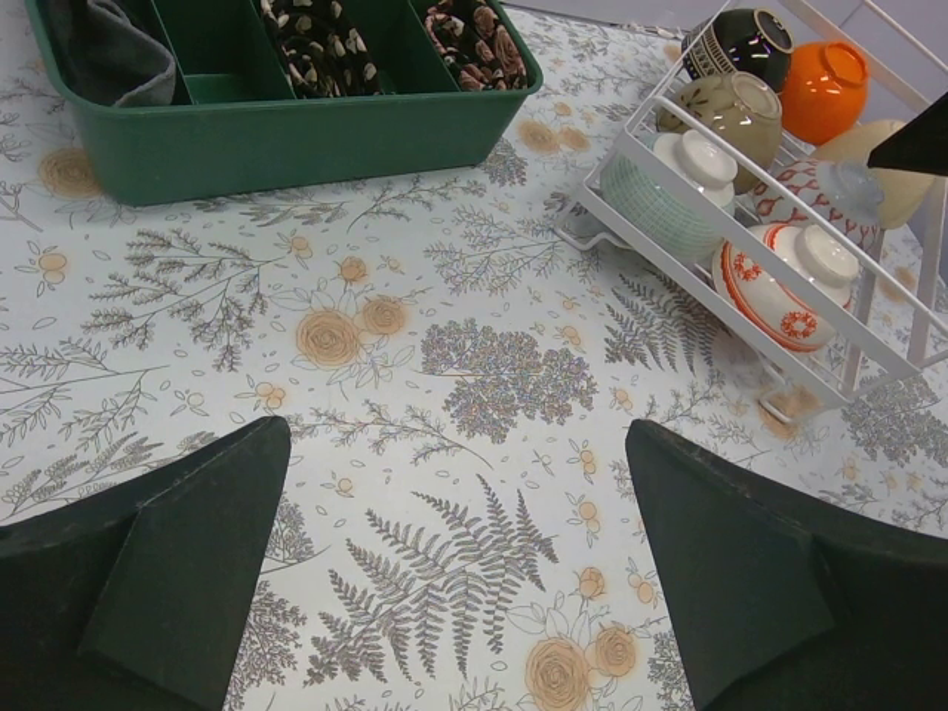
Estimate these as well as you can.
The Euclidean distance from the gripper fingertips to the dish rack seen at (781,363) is 36.8 cm.
